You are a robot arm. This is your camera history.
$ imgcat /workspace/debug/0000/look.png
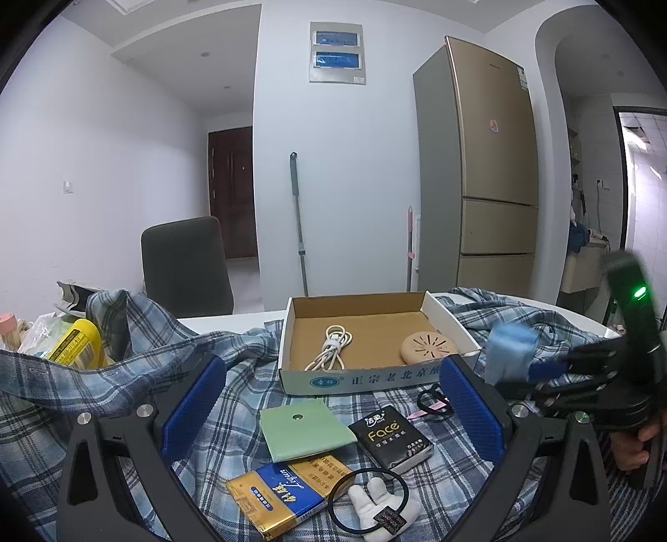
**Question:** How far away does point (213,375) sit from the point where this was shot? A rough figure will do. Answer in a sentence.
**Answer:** From the viewpoint of this photo, point (213,375) is 0.09 m away.

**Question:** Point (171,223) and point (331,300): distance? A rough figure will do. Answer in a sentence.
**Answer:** The 3D distance between point (171,223) and point (331,300) comes to 0.78 m.

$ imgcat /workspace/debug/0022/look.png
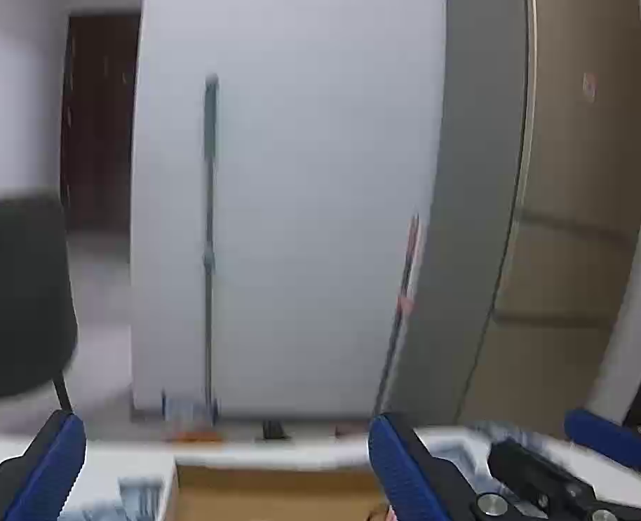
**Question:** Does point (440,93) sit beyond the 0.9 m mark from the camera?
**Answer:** Yes.

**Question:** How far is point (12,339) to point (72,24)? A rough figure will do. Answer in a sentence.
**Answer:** The actual distance between point (12,339) and point (72,24) is close to 3.61 m.

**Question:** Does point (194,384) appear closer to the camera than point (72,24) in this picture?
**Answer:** Yes.

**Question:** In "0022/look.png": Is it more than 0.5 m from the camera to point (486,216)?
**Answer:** Yes.

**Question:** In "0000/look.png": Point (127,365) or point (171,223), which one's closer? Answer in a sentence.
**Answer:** Of the two, point (171,223) and point (127,365), the one nearest the camera is point (127,365).

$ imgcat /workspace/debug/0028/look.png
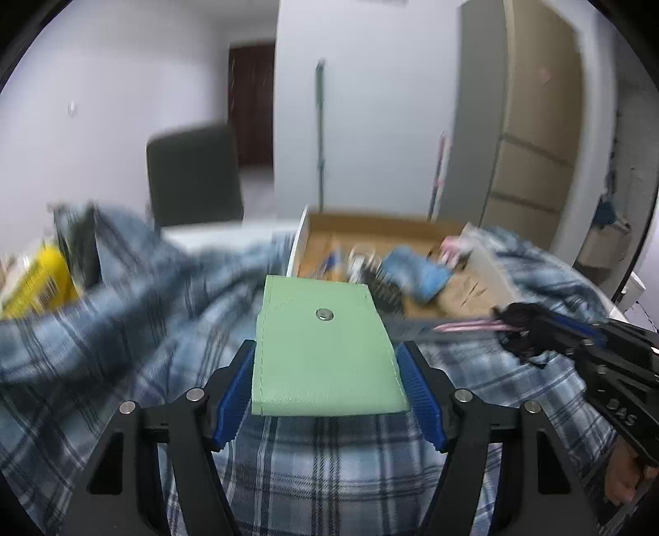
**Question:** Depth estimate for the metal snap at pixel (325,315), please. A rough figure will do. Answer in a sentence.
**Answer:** The metal snap at pixel (325,315) appears at a camera distance of 0.14 m.

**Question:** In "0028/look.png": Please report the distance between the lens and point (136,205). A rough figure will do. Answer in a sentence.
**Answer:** Measured from the camera, point (136,205) is 1.59 m away.

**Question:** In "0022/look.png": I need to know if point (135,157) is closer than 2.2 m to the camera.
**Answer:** Yes.

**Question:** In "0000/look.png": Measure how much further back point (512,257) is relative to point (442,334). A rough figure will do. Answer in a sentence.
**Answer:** The depth gap between point (442,334) and the farther point (512,257) is 0.70 m.

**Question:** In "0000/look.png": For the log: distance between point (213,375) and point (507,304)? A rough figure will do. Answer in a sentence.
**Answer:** The 3D distance between point (213,375) and point (507,304) comes to 0.47 m.

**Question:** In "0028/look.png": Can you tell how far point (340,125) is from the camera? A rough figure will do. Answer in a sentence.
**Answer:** The depth of point (340,125) is 1.12 m.

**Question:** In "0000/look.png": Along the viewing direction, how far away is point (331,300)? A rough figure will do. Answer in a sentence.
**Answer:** From where the picture was taken, point (331,300) is about 0.43 m away.

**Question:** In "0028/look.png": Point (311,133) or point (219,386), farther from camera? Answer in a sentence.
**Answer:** Of point (311,133) and point (219,386), the camera is farther from point (311,133).

